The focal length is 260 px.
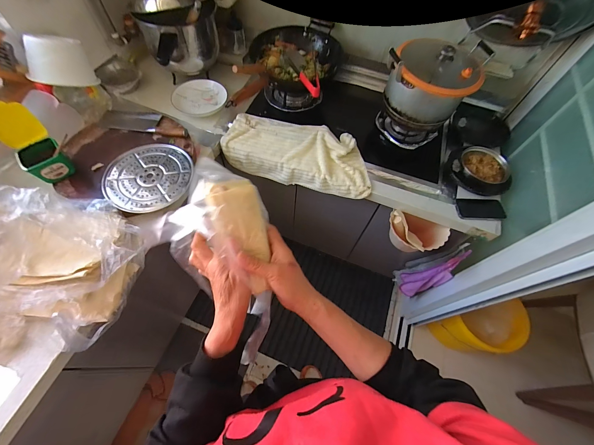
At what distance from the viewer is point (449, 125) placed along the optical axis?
1.008 m

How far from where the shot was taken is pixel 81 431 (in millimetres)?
1207

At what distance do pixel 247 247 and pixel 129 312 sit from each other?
1.365 meters

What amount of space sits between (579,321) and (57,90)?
2162 millimetres

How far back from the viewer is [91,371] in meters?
1.268

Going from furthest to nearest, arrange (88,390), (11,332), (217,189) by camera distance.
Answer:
(88,390)
(11,332)
(217,189)

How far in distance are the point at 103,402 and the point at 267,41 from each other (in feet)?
5.938

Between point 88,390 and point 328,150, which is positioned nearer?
point 328,150

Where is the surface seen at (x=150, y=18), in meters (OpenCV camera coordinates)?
(-0.471, -0.655, 0.830)

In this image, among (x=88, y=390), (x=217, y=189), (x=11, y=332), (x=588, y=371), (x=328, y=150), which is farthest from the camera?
(x=88, y=390)

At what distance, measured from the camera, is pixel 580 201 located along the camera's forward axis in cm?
59.3

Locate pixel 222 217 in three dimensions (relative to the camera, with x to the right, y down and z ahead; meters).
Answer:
(-0.098, -0.007, 0.337)

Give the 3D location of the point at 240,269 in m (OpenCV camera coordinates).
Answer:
(-0.076, 0.064, 0.348)

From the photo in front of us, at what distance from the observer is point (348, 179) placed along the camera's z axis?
0.848m

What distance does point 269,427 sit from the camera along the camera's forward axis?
0.255m

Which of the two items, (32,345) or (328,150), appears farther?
(328,150)

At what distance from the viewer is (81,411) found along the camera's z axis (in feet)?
4.001

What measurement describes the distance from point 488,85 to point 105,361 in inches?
85.92

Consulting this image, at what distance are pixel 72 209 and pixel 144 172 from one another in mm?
210

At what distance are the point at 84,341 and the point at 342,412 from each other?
2.031 feet

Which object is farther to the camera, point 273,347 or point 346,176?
point 273,347

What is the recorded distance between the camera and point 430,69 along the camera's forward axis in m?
0.777

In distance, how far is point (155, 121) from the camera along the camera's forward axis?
2.900ft
